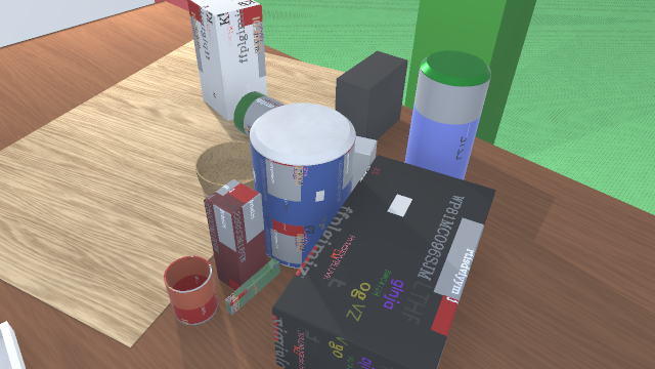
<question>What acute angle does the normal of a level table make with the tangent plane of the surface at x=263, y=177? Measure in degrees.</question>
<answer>0</answer>
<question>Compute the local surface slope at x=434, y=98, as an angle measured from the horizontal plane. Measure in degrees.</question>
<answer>90</answer>
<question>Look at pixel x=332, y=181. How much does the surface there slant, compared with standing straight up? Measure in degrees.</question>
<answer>0</answer>
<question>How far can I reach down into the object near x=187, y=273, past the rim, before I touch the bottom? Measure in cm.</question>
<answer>3.3</answer>
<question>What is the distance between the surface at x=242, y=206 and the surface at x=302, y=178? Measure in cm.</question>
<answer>4.3</answer>
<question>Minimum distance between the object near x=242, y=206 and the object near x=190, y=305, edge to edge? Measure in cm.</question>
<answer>1.1</answer>
